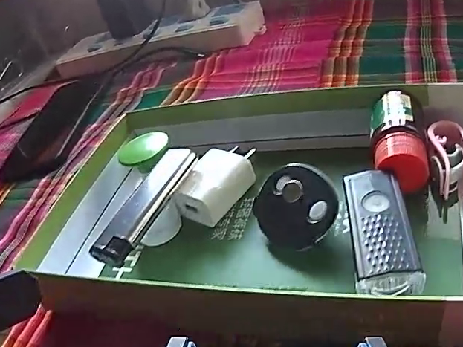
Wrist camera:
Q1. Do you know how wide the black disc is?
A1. 0.041 metres

